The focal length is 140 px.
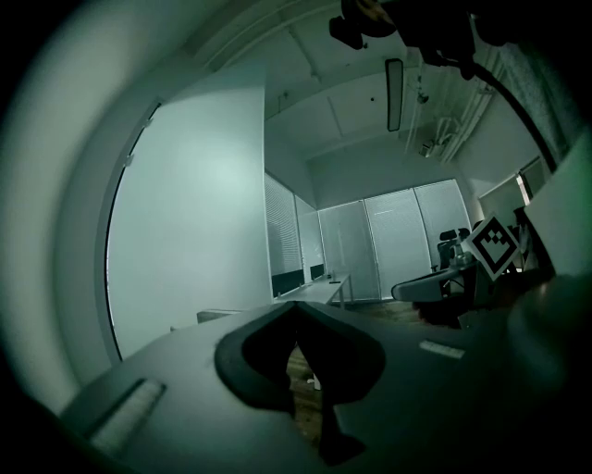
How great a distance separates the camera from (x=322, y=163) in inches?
131.47

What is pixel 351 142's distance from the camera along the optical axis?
2786 mm

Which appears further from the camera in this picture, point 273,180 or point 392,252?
point 392,252

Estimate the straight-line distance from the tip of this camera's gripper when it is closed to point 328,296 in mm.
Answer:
1356

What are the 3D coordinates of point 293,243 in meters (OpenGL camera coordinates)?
(-0.039, -0.137, -2.095)

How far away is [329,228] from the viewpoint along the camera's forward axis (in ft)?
10.71

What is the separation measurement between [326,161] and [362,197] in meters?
1.33

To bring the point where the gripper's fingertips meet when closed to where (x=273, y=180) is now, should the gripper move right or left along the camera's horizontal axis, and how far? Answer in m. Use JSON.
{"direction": "left", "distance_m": 0.336}

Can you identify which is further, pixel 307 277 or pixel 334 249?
pixel 334 249

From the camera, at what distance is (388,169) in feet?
8.68

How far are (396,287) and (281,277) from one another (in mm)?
1501

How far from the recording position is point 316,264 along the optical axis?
2.73 metres

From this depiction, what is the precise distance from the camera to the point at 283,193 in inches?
81.92

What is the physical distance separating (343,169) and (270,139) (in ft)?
6.34

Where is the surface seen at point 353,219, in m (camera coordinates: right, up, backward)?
(1.316, 0.324, -3.035)

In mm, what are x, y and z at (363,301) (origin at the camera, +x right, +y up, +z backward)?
(1502, -1497, -2732)

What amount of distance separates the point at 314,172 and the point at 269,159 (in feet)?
6.06

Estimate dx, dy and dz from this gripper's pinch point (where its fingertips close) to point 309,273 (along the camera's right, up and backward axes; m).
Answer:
(0.218, -0.628, -2.220)

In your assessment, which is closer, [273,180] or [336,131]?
[273,180]

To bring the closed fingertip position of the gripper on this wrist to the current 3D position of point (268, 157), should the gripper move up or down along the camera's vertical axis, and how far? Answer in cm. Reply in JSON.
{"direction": "up", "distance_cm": 116.0}

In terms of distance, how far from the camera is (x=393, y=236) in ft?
8.59

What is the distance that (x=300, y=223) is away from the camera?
2.39 meters

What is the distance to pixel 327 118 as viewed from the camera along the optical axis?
2.12m

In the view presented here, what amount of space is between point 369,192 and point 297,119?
2106 mm

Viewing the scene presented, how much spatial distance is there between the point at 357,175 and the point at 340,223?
1209mm
